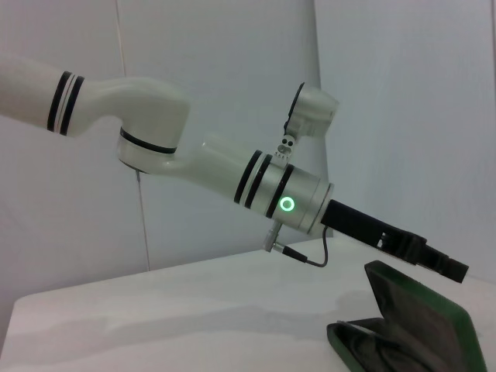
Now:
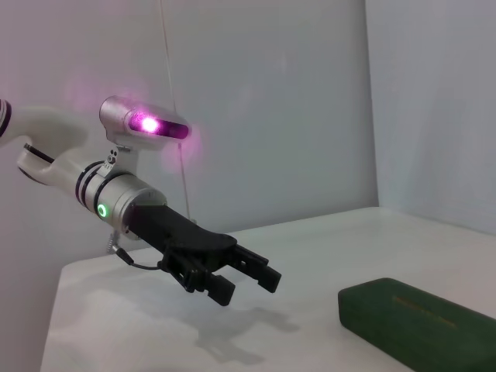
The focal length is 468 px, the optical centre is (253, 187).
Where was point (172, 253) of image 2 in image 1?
moved
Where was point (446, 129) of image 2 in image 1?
[391, 165]
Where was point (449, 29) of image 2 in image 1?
[392, 74]
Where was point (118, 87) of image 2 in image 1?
hidden
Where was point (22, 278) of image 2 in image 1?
out of view
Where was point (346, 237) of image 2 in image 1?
[300, 268]
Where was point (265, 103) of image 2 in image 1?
[223, 137]
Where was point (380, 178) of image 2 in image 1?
hidden
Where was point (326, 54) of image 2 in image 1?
[282, 92]
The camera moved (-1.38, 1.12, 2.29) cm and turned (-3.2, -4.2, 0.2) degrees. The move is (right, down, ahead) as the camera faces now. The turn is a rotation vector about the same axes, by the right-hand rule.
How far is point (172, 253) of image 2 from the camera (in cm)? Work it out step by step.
Same point in image 1: it moved, so can't triangulate
Depth by eye ≈ 40.5 cm
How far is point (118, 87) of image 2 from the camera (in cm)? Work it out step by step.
Same point in image 1: hidden, so can't triangulate
Depth by eye ≈ 74.6 cm
